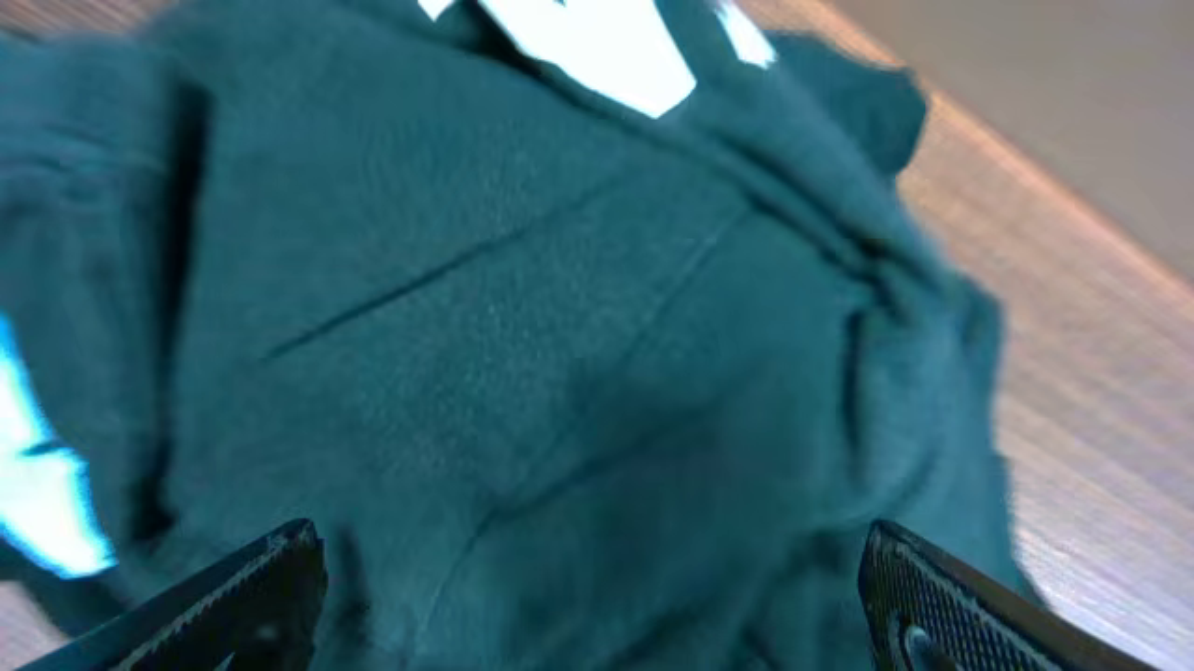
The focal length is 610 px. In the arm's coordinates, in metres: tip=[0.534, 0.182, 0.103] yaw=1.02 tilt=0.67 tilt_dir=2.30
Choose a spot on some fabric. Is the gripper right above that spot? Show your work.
Fabric: pixel (519, 325)
Going straight down, the gripper lands at: (523, 498)
Gap right in the image ≈ -0.003 m
Gap up in the image ≈ 0.056 m
Image right, in the arm's axes = (cos(yaw), sin(yaw)) = (cos(1.02), sin(1.02)) = (0.523, 0.852)
Image up, in the arm's axes = (-sin(yaw), cos(yaw)) = (-0.852, 0.523)
Move = gap right · image right + gap up · image up = -0.003 · (0.523, 0.852) + 0.056 · (-0.852, 0.523) = (-0.049, 0.027) m
Target = tip + move = (0.534, 0.182) + (-0.049, 0.027) = (0.485, 0.209) m
Distance to move = √((-0.049)² + 0.027²) = 0.056 m
Lined up (within 0.02 m)? 0.056 ≥ 0.02, so no
